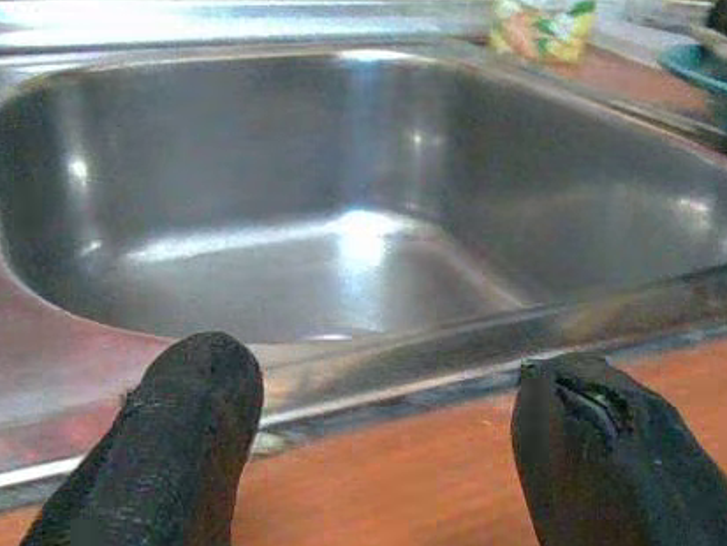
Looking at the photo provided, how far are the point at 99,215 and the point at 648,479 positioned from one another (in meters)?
0.486

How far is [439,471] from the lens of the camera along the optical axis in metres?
0.155

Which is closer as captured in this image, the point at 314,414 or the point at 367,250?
the point at 314,414

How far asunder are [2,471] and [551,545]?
11.0cm

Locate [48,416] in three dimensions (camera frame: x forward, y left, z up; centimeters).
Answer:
(15.7, 7.2, -3.3)

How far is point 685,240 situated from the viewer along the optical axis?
375 mm

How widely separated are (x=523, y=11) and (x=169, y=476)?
0.574 metres

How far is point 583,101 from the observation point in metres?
0.467

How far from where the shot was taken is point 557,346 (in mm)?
196

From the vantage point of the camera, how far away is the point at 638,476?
70 mm

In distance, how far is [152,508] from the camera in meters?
0.062

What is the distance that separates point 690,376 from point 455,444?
0.076m

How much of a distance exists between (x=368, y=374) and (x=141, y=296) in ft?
1.180

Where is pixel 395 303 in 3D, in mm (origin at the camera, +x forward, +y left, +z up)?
(538, -23, -24)

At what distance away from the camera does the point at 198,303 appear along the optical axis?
1.662ft

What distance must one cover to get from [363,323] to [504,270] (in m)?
0.115

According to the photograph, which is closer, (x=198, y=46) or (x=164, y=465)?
(x=164, y=465)

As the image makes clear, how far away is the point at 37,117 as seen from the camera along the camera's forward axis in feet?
1.475

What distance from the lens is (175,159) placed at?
1.744ft

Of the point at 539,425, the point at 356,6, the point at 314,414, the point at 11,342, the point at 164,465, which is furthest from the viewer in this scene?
the point at 356,6

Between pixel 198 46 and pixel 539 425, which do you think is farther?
pixel 198 46

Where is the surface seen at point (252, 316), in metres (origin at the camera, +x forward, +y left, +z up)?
(0.505, 0.079, -0.031)

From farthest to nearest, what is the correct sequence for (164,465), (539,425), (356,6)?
(356,6) > (539,425) > (164,465)
